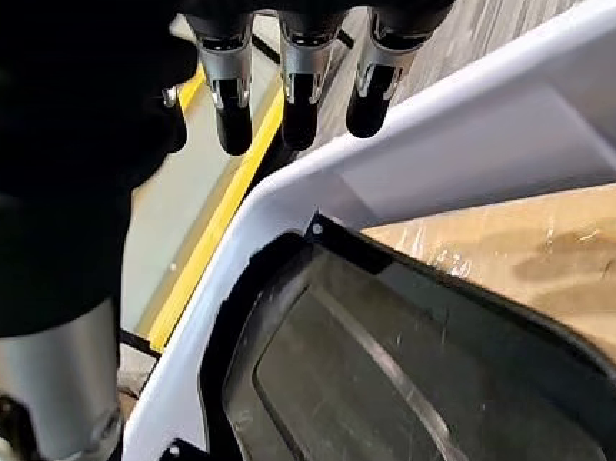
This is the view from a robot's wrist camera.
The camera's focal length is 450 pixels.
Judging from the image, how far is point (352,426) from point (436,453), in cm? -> approximately 4.0 centimeters
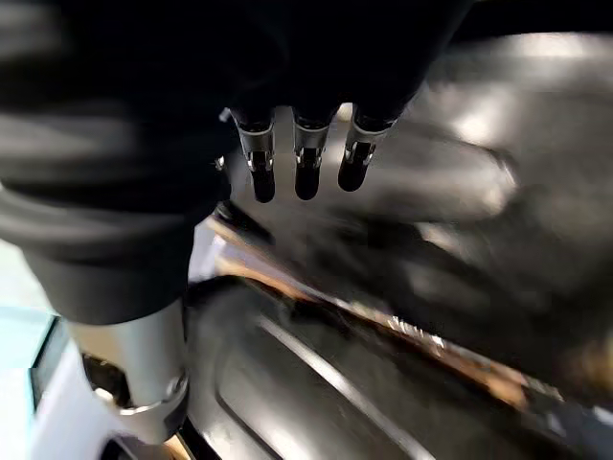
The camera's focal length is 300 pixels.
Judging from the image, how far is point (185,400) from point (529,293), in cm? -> approximately 16.5 centimeters
